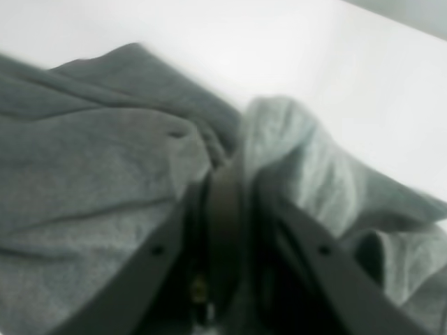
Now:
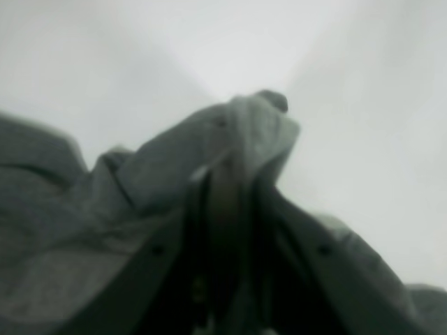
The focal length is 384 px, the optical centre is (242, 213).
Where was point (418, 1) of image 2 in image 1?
[371, 47]
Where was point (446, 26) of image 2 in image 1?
[394, 71]
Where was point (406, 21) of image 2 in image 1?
[360, 64]
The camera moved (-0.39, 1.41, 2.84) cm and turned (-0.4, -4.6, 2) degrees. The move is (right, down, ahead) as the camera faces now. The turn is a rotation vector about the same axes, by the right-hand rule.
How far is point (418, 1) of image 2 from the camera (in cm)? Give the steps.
Same point in image 1: (371, 47)
Lens distortion: small
With the camera's turn undone = (371, 47) rotated by (0.4, 4.6, -2) degrees = (401, 34)
Disparity in y = 34 - 1 = 33 px
Pixels from centre = 34 - 213 = -179 px
Depth = (focal length · move down - pixels from centre · move ahead) / disparity = (384 · 1.41 - (-179) · 2.84) / 33 = (541.44 - (-508.36)) / 33 = 1049.8 / 33 = 31.8 cm
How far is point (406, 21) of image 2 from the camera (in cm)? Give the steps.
Same point in image 1: (360, 64)
Lens distortion: small
With the camera's turn undone = (360, 64) rotated by (0.4, 4.6, -2) degrees = (389, 52)
Disparity in y = 52 - 21 = 31 px
Pixels from centre = 52 - 213 = -161 px
Depth = (focal length · move down - pixels from centre · move ahead) / disparity = (384 · 1.41 - (-161) · 2.84) / 31 = (541.44 - (-457.24)) / 31 = 998.68 / 31 = 32.2 cm
